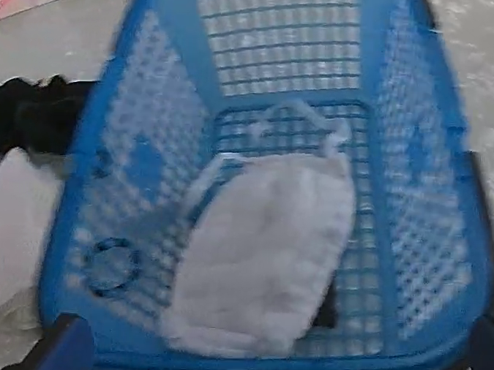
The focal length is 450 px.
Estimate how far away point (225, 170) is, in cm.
34.7
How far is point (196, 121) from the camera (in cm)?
35.8
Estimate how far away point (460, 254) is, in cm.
18.1
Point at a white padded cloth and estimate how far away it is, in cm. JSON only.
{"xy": [273, 252], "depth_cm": 29.1}
